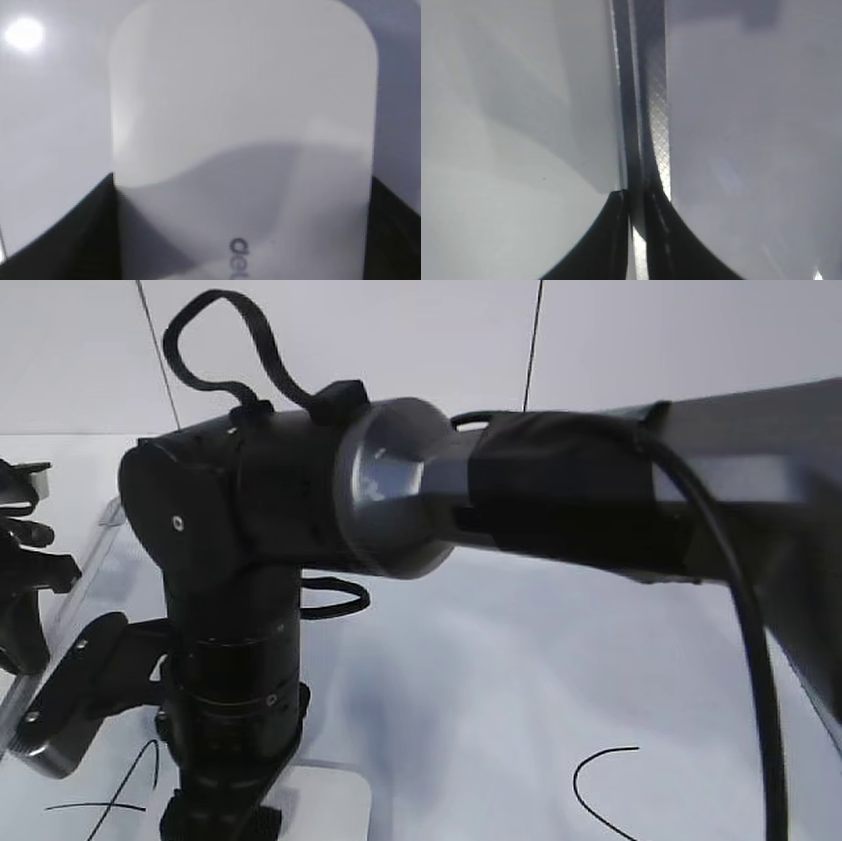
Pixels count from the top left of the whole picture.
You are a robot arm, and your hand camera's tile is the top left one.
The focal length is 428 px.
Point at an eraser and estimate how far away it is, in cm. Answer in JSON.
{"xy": [241, 151], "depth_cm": 10.1}
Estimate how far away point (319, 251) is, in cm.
10.4
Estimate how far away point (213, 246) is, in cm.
10.4
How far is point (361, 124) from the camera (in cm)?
9.9
